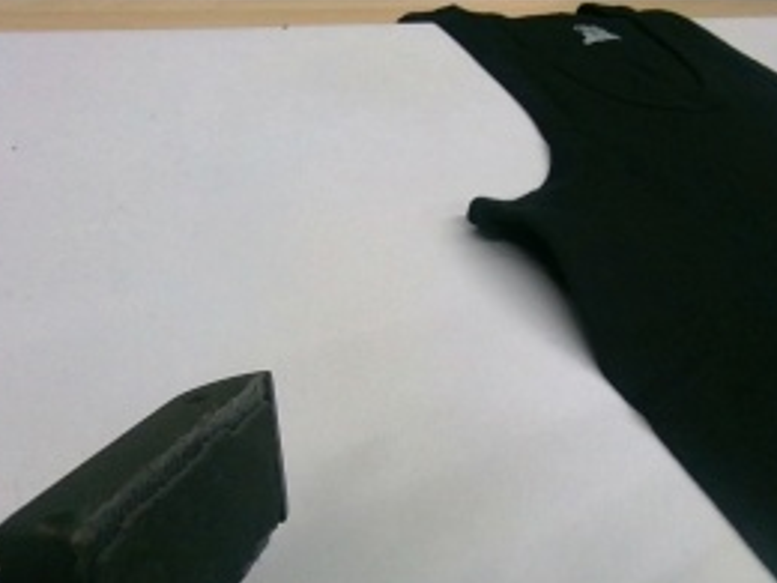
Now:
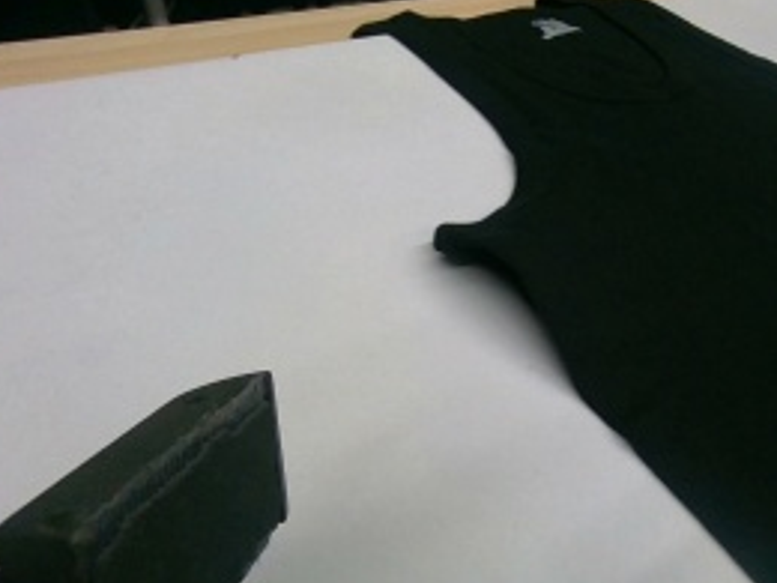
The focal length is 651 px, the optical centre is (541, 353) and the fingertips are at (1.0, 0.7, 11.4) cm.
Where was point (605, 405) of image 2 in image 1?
[626, 383]
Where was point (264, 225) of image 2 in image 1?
[300, 185]
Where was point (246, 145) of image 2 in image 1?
[289, 108]
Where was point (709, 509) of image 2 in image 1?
[727, 495]
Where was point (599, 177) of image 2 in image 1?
[631, 173]
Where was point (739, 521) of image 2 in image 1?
[756, 511]
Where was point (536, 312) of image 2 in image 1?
[563, 288]
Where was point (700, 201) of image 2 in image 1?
[729, 206]
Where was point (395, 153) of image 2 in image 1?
[435, 131]
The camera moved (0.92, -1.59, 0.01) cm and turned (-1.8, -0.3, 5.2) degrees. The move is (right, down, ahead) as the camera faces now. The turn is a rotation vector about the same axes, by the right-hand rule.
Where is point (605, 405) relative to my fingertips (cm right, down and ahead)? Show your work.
Match in image 1: (626, 383)
Lens distortion: small
Without the rotation = (626, 383) rotated by (1.8, 0.3, -5.2) degrees = (631, 355)
Shift in y = 355 - 405 = -50 px
Pixels from centre = 355 - 353 = 2 px
Depth = (focal length * move down - pixels from centre * move ahead) / shift = (651 * (-1.59) - 2 * 0.01) / (-50) = (-1035.09 - 0.02) / (-50) = -1035.11 / (-50) = 20.7 cm
Right of the camera = (x - centre x) * depth / focal length = (605 - 541) * 20.7 / 651 = 2.0 cm
Down from the camera = (y - centre y) * depth / focal length = (405 - 353) * 20.7 / 651 = 1.7 cm
From the fingertips = (right, down, depth) - fingertips = (2.0, 1.7, 20.7) - (1.0, 0.7, 11.4) = (1.0, 1.0, 9.3) cm
Between the fingers? no
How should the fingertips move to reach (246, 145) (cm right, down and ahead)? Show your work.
Match in image 1: (289, 108)
Lens distortion: small
Without the rotation = (289, 108) rotated by (1.8, 0.3, -5.2) degrees = (268, 109)
Shift in y = 109 - 145 = -36 px
Pixels from centre = 109 - 353 = -244 px
Depth = (focal length * move down - pixels from centre * move ahead) / shift = (651 * (-1.59) - (-244) * 0.01) / (-36) = (-1035.09 - (-2.44)) / (-36) = -1032.65 / (-36) = 28.7 cm
Right of the camera = (x - centre x) * depth / focal length = (246 - 541) * 28.7 / 651 = -13.0 cm
Down from the camera = (y - centre y) * depth / focal length = (145 - 353) * 28.7 / 651 = -9.2 cm
From the fingertips = (right, down, depth) - fingertips = (-13.0, -9.2, 28.7) - (1.0, 0.7, 11.4) = (-14.0, -9.9, 17.3) cm
Between the fingers? no
